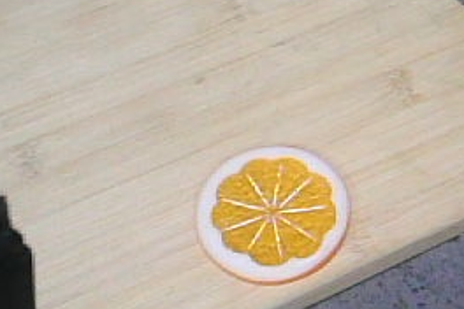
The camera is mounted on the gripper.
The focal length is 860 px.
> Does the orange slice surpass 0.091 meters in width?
No.
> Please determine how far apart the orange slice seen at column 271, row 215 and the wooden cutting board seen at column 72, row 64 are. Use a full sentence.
Going straight from the orange slice seen at column 271, row 215 to the wooden cutting board seen at column 72, row 64 covers 0.12 meters.
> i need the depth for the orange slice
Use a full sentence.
In camera coordinates, the orange slice has a depth of 0.33 meters.
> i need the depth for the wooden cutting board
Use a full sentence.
The depth at the wooden cutting board is 0.38 meters.
